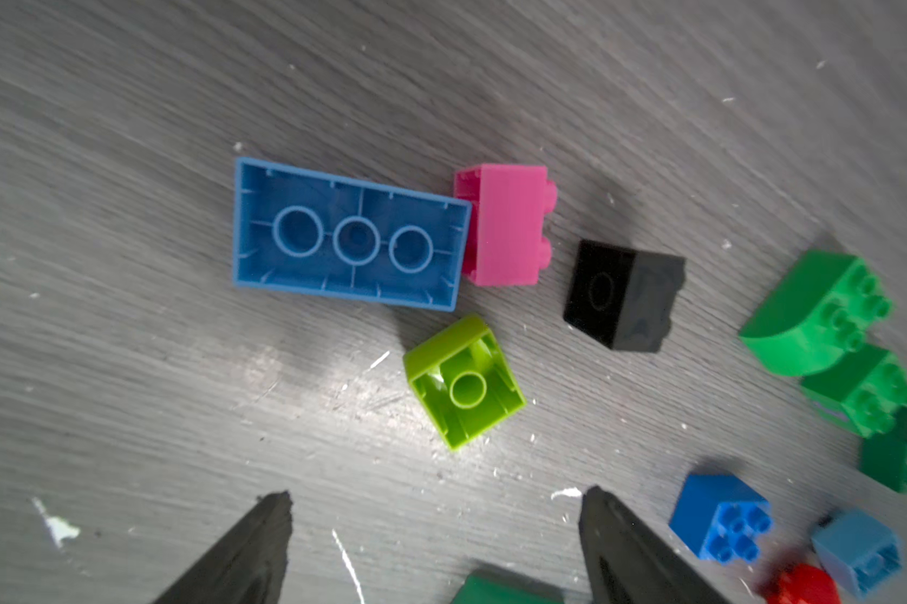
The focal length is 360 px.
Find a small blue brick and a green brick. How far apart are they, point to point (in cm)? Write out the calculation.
Small blue brick: pixel (720, 518), depth: about 17.4 cm
Green brick: pixel (460, 376), depth: about 12.3 cm
Difference across the image: about 14.8 cm
Depth difference = 17.4 - 12.3 = 5.1 cm
Straight-line distance = sqrt(difference across the image^2 + depth difference^2) = sqrt(14.8^2 + 5.1^2) = 15.7 cm
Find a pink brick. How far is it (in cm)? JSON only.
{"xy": [510, 194], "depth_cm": 9.9}
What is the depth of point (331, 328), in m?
0.131
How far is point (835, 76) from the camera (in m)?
0.144
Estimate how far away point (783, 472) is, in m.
0.203
